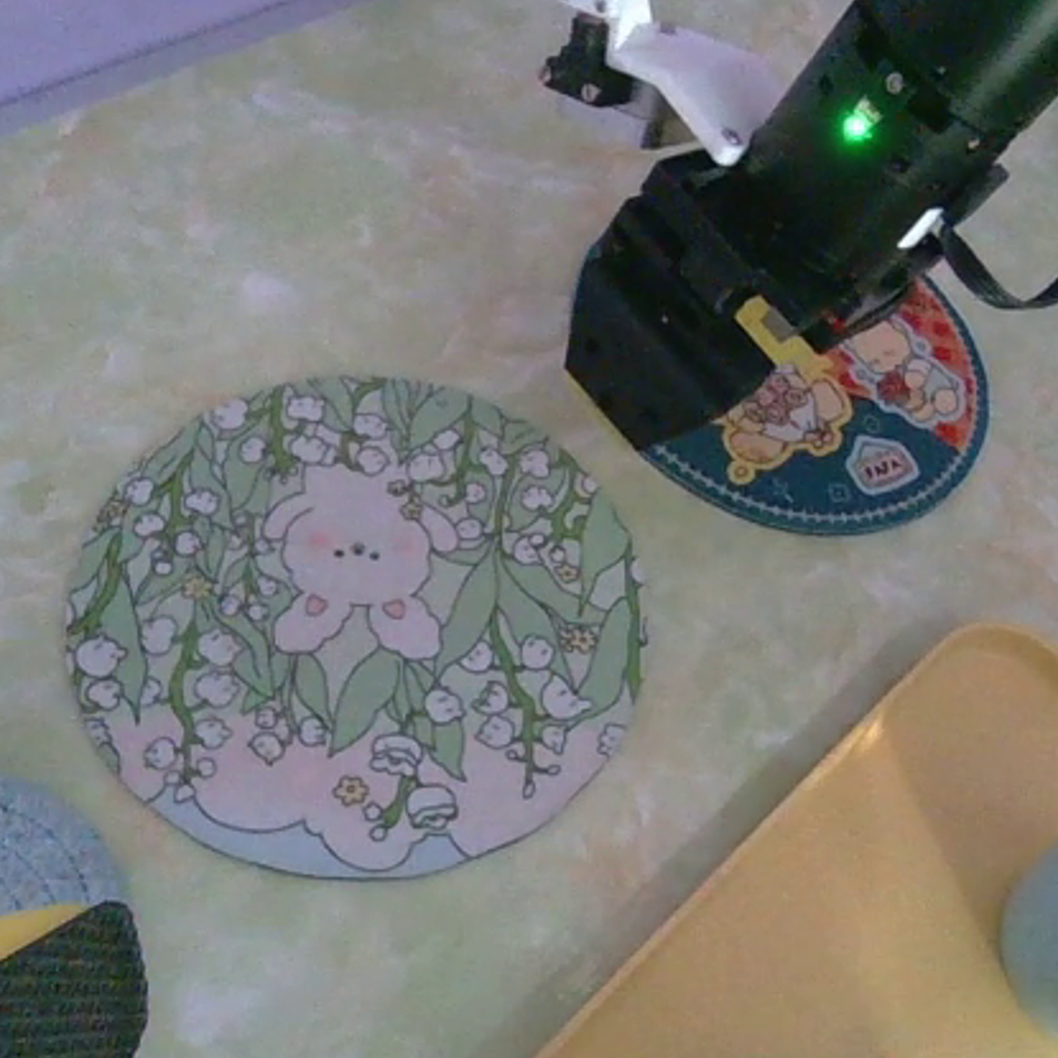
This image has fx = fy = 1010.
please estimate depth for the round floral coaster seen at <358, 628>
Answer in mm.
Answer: 318 millimetres
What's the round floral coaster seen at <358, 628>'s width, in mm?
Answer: 179 millimetres
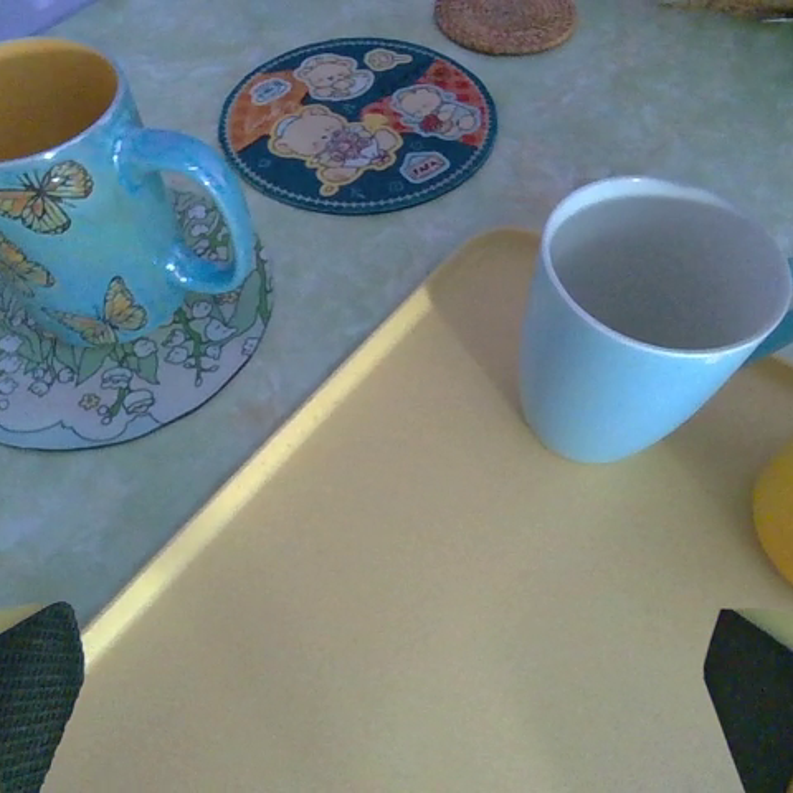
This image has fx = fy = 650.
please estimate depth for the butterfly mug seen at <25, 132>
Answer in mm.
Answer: 293 millimetres
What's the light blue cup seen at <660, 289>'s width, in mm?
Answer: 103 millimetres
